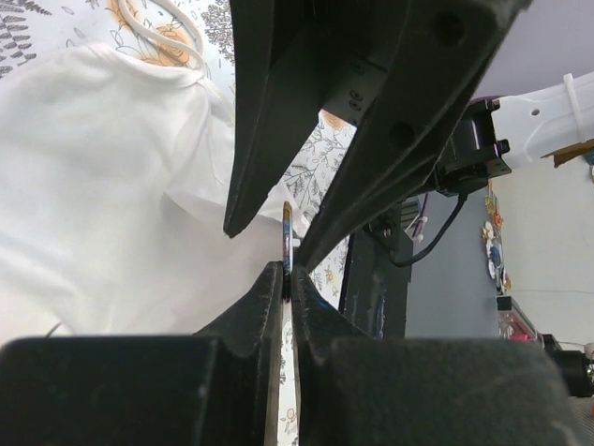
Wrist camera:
the surface at (18, 192) depth estimate - 179 millimetres.
the surface at (217, 123) distance to camera - 294 millimetres.
distance to the surface at (539, 117) minus distance to the surface at (80, 160) - 142 millimetres.
the surface at (528, 322) to the surface at (43, 307) dist - 937 millimetres.
depth to the surface at (528, 322) - 827 millimetres.
